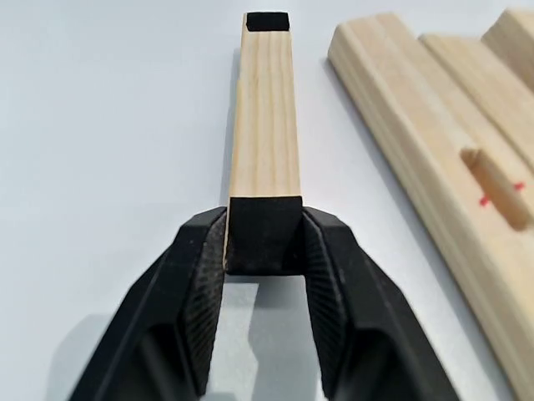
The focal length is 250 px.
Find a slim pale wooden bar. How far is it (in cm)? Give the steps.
Position in the image: (265, 125)
Endpoints: (233, 142), (297, 144)
Apparent span = √((297 - 233)² + (144 - 142)²) = 64 px
Actual span ≈ 2.8 cm
Depth = focal length · actual span / apparent span = 250 · 2.8 / 64 = 10.9 cm
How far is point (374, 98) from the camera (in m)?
0.132
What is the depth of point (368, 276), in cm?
6.0
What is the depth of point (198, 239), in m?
0.070
